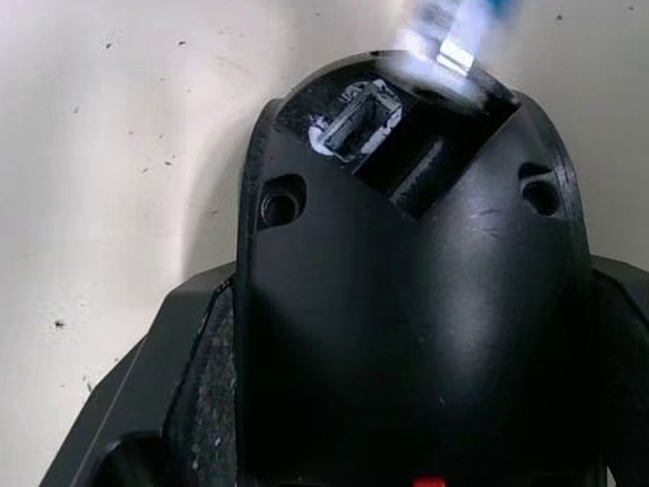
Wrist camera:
Tell me how far into the scene the spot at pixel x=308, y=20 sits, measured from the camera. Measure in centimeters.
Answer:
11.9 cm
Range to the spot at pixel x=444, y=82 in centimeters?
Answer:
8.3 cm
Tell me how far into the scene the spot at pixel x=73, y=223 sits, measured from the camera. Measure in centimeters.
Answer:
11.3 cm
The spot at pixel x=616, y=407 vs the spot at pixel x=119, y=249, which is nearer the lens?
Answer:
the spot at pixel x=616, y=407
Please tell me the depth of the spot at pixel x=171, y=4 as seen from the camera. Measure in centimeters.
Answer:
12.4 cm
Estimate how far from the lens the spot at pixel x=187, y=190 is. Measure in centimeters.
Answer:
11.2 cm
Estimate, in the real 3D scene, the distance from the spot at pixel x=171, y=4 to the spot at pixel x=187, y=190. Measure in centimeters.
Answer:
4.8 cm
